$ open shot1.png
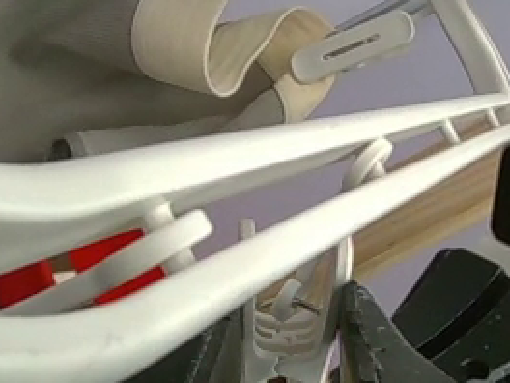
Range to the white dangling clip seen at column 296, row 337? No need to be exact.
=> 16 centimetres
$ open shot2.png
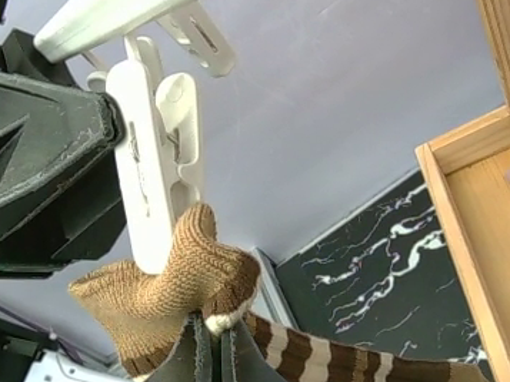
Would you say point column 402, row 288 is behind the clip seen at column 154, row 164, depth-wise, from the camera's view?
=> yes
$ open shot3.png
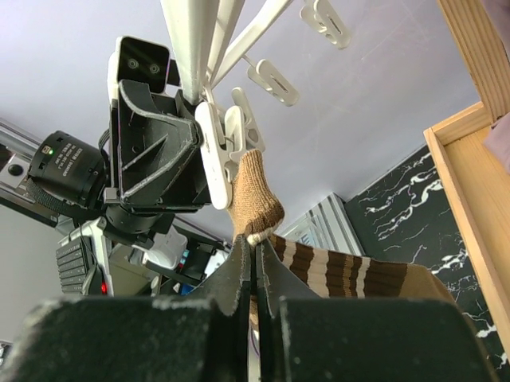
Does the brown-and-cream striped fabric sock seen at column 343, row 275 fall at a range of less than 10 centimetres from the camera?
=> no
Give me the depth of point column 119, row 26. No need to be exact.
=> 50 centimetres
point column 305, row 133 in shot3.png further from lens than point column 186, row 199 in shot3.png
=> yes
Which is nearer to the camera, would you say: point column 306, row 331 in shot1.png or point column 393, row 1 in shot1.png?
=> point column 306, row 331 in shot1.png
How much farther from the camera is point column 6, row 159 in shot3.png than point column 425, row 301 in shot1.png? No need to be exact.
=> 34 centimetres
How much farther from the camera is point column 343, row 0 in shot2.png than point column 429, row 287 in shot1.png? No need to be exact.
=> 34 centimetres
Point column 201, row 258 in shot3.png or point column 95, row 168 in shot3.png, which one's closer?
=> point column 95, row 168 in shot3.png
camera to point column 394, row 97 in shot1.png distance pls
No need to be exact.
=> 107 centimetres
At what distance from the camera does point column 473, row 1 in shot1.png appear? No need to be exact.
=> 107 centimetres
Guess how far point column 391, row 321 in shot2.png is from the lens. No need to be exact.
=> 58 centimetres
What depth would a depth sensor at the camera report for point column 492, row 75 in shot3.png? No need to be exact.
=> 45 centimetres
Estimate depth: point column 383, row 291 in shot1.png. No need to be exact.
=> 99 centimetres
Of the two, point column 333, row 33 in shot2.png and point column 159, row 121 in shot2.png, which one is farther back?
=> point column 333, row 33 in shot2.png
